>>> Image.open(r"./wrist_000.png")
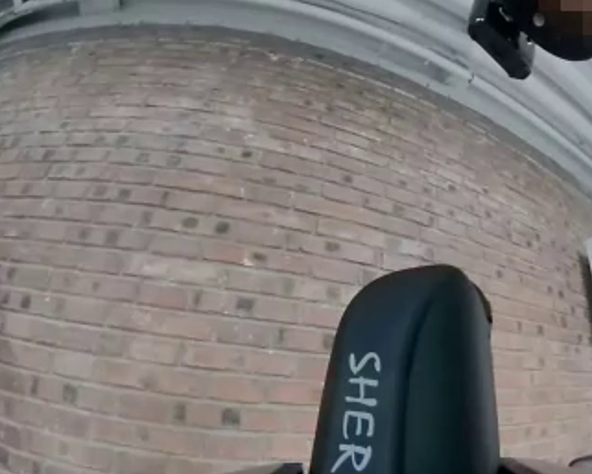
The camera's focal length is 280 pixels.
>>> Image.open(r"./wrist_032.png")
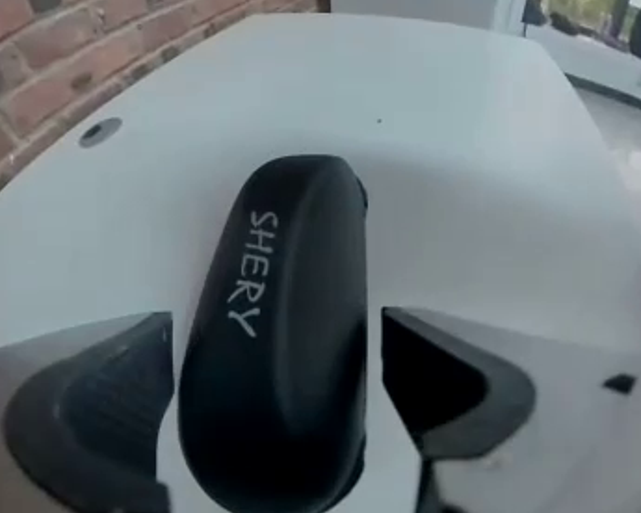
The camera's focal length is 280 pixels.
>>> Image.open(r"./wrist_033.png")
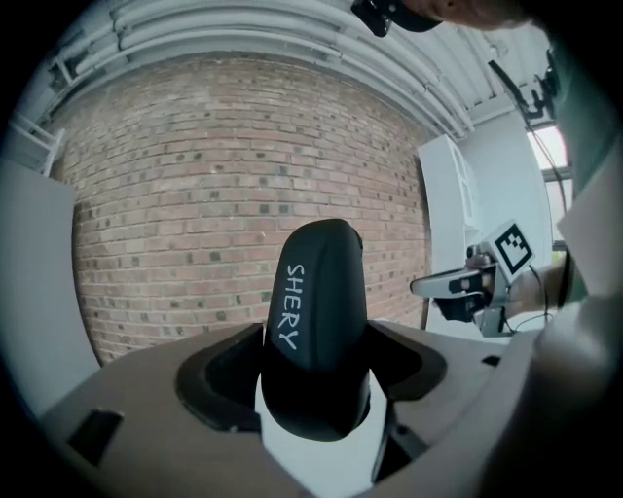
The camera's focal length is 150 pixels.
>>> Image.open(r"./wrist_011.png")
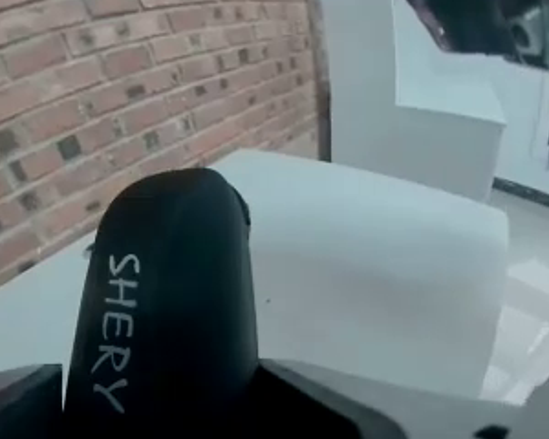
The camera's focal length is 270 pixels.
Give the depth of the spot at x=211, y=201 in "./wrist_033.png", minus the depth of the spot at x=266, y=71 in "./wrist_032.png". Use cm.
19.0 cm.

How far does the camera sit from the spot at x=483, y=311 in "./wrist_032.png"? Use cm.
15.2 cm.

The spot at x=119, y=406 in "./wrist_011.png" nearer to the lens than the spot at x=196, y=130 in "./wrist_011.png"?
Yes.

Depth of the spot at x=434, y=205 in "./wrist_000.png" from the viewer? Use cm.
84.1 cm.

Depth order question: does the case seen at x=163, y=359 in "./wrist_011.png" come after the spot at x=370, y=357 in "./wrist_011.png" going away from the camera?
No.

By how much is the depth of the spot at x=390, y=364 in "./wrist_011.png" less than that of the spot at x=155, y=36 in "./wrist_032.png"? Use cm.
4.7 cm.

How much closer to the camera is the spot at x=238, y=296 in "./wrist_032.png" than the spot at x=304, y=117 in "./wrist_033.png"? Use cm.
52.2 cm.

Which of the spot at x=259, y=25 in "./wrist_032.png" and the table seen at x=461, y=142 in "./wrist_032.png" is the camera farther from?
The spot at x=259, y=25 in "./wrist_032.png".

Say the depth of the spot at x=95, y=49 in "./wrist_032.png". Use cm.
23.9 cm.

